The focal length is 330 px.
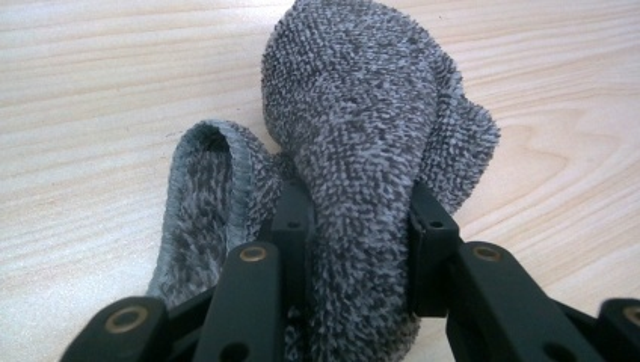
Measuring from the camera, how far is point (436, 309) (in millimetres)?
75

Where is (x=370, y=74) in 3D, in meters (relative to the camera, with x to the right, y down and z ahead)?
(0.013, -0.028, 0.085)

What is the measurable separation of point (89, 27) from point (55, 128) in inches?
1.99

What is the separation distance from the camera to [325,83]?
86mm

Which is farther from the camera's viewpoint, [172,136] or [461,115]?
[172,136]

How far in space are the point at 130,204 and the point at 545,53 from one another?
23.5cm

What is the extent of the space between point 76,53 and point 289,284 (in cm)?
14.0

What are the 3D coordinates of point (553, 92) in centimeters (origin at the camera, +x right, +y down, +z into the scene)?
(13.2, -5.0, 18.4)

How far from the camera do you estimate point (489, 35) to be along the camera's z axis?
0.191 metres

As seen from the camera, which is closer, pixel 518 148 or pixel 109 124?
pixel 109 124

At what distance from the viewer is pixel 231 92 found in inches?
5.77

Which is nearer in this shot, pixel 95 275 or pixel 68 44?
pixel 95 275

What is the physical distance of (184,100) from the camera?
14.1 centimetres

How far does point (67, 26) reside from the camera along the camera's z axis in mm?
142

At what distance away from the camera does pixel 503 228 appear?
0.149m

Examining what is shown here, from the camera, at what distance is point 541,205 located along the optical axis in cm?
15.7
